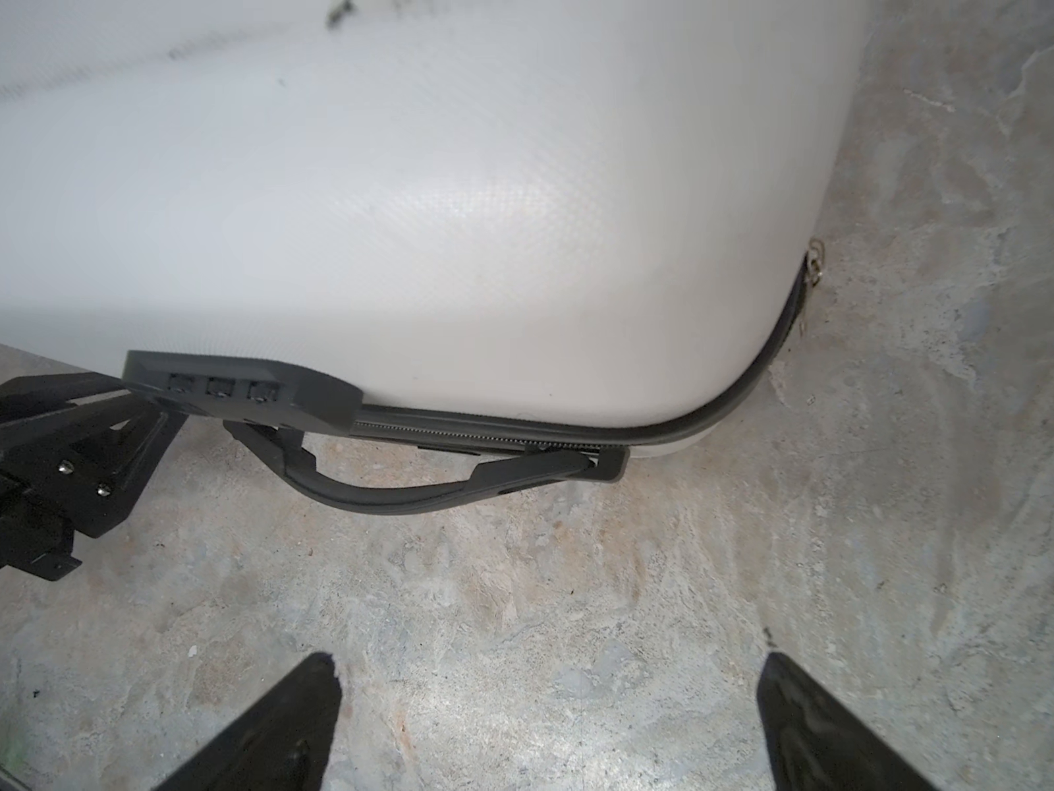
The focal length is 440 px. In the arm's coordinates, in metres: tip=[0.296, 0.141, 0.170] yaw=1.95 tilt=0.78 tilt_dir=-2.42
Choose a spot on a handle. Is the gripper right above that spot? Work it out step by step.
Handle: at (530, 470)
Going straight down, the gripper lands at: (623, 599)
Offset right in the image ≈ -0.019 m
Offset up in the image ≈ 0.052 m
Image right, in the arm's axes = (cos(yaw), sin(yaw)) = (cos(1.95), sin(1.95)) = (-0.370, 0.929)
Image up, in the arm's axes = (-sin(yaw), cos(yaw)) = (-0.929, -0.370)
Move = offset right × image right + offset up × image up = -0.019 × (-0.370, 0.929) + 0.052 × (-0.929, -0.370) = (-0.041, -0.037) m
New position = tip + move = (0.296, 0.141) + (-0.041, -0.037) = (0.255, 0.104) m
Length of the move = √((-0.041)² + (-0.037)²) = 0.055 m
Lined up (within 0.02 m)? 0.055 ≥ 0.02, so no
